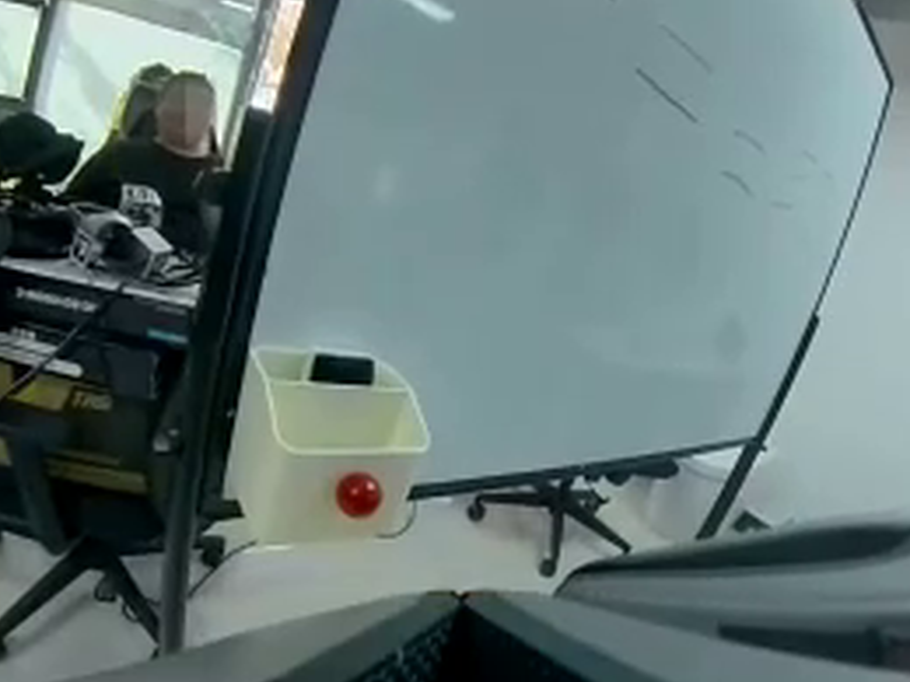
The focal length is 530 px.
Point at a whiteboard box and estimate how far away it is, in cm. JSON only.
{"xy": [292, 487], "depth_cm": 33.1}
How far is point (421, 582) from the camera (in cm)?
148.7
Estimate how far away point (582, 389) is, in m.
0.640
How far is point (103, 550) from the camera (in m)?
1.012
